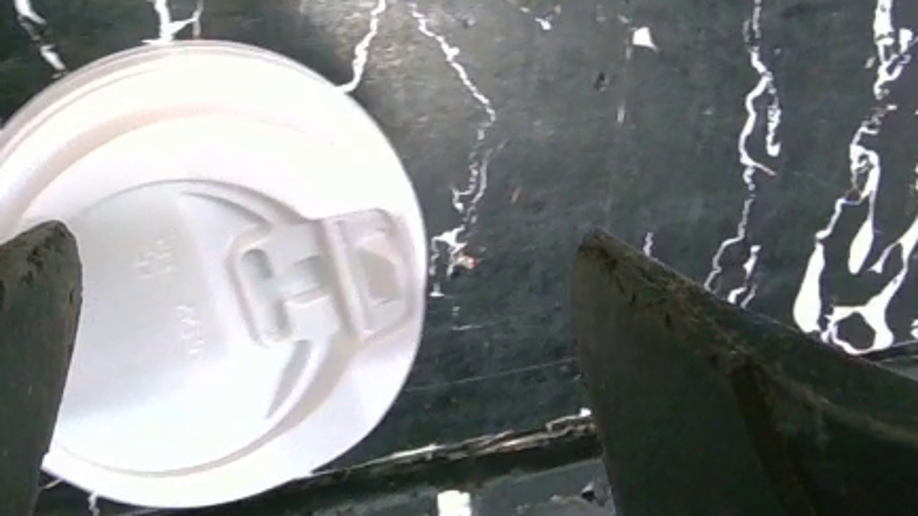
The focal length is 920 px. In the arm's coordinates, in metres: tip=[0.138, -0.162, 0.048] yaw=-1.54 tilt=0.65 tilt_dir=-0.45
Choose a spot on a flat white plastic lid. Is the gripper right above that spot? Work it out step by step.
Flat white plastic lid: at (153, 174)
Spot straight below the gripper: (289, 210)
Gap right in the image ≈ -0.024 m
Gap up in the image ≈ 0.010 m
Image right, in the arm's axes = (cos(yaw), sin(yaw)) = (cos(-1.54), sin(-1.54)) = (0.031, -1.000)
Image up, in the arm's axes = (-sin(yaw), cos(yaw)) = (1.000, 0.031)
Move = gap right × image right + gap up × image up = -0.024 × (0.031, -1.000) + 0.010 × (1.000, 0.031) = (0.009, 0.024) m
Target = tip + move = (0.138, -0.162) + (0.009, 0.024) = (0.147, -0.138) m
Length of the move = √(0.009² + 0.024²) = 0.026 m
Lined up (within 0.02 m)? 0.026 ≥ 0.02, so no
